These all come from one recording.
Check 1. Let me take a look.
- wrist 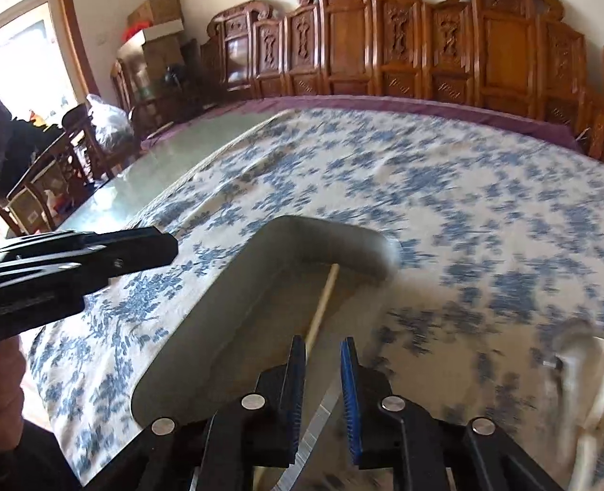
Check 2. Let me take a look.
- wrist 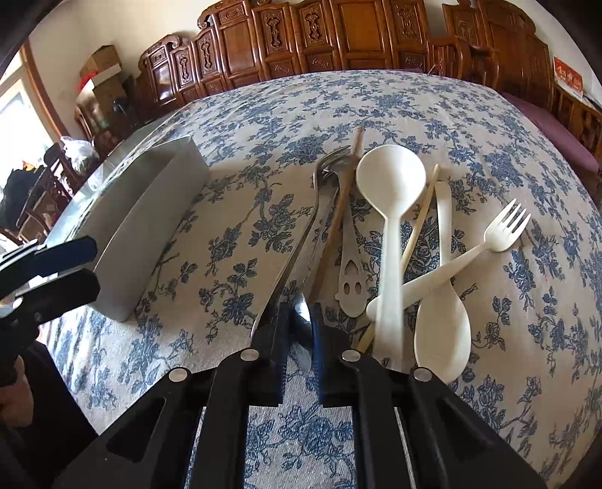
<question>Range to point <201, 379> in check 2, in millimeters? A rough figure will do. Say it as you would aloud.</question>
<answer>Sixty-seven millimetres.</answer>
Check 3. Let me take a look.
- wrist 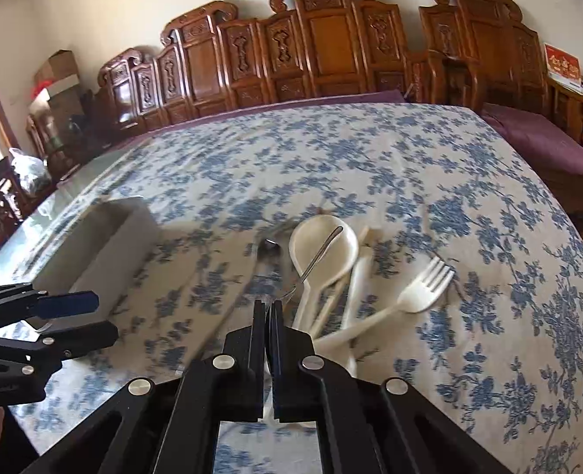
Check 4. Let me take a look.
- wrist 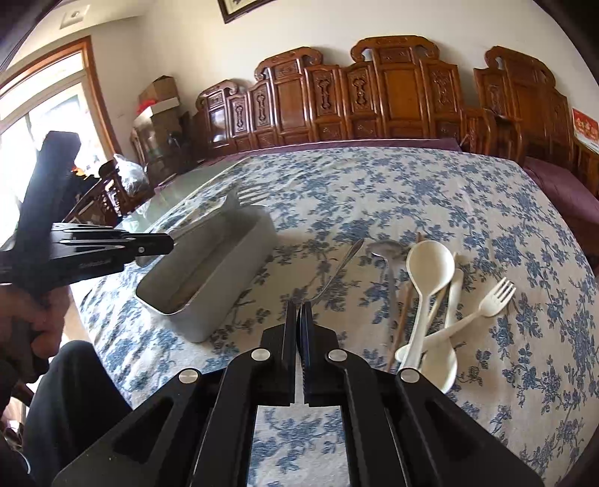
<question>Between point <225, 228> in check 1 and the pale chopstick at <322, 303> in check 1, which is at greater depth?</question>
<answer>Point <225, 228> in check 1.</answer>
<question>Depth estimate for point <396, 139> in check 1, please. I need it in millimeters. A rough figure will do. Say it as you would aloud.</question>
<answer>Four hundred seventy-five millimetres.</answer>
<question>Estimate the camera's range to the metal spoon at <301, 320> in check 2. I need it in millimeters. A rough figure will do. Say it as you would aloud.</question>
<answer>One hundred eleven millimetres.</answer>
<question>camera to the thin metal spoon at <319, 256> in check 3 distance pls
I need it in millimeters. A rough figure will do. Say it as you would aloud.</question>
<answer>Two hundred fifteen millimetres.</answer>
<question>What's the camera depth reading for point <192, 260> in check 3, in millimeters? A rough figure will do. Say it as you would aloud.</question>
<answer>Two hundred sixty-six millimetres.</answer>
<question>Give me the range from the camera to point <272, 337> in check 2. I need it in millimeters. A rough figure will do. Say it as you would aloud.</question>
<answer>Eighty-nine millimetres.</answer>
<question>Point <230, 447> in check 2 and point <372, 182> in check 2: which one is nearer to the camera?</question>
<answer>Point <230, 447> in check 2.</answer>
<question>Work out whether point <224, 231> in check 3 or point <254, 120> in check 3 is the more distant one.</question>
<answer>Point <254, 120> in check 3.</answer>
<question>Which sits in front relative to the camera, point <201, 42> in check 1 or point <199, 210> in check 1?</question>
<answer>Point <199, 210> in check 1.</answer>
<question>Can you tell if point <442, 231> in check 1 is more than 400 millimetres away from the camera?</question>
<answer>No.</answer>
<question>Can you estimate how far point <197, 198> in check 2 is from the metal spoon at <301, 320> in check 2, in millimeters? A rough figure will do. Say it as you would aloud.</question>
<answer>One hundred eighty-seven millimetres.</answer>
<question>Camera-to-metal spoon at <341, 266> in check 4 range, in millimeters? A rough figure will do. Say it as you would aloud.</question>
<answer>Two hundred seventy-three millimetres.</answer>
